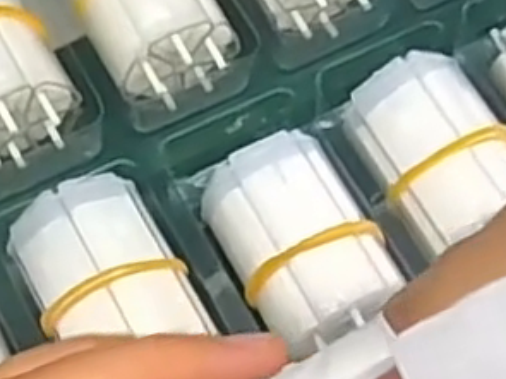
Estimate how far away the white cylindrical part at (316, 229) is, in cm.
29.1
